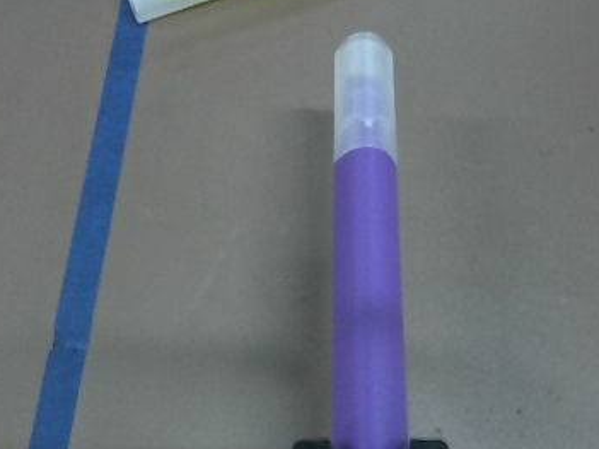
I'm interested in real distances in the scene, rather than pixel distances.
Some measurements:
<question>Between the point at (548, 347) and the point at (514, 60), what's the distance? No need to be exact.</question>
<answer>4 inches</answer>
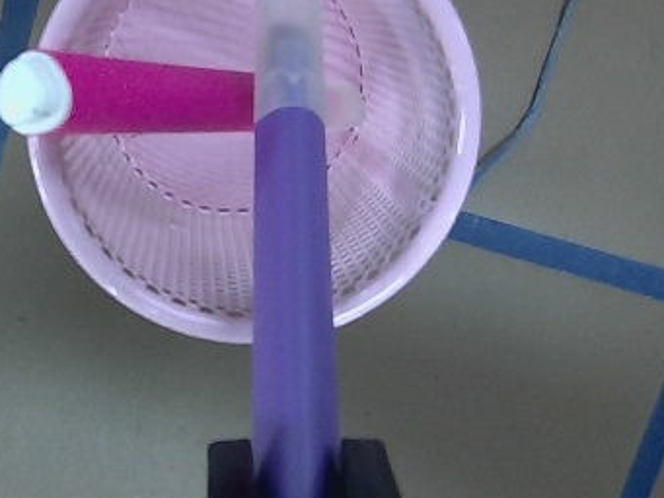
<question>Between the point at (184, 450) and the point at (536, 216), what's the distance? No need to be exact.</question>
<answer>5 inches</answer>
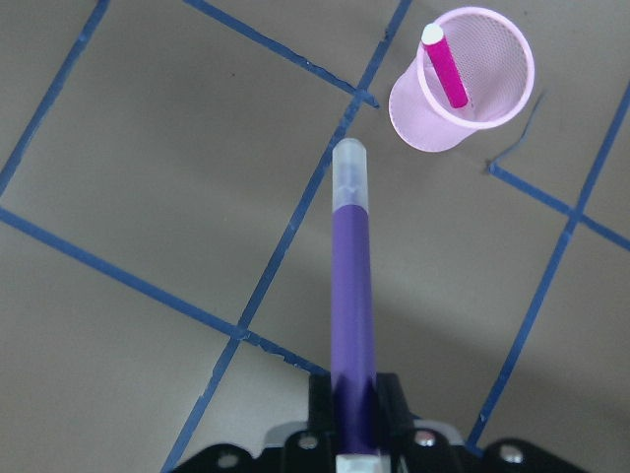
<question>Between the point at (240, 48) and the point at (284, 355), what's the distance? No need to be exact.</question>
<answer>11 inches</answer>
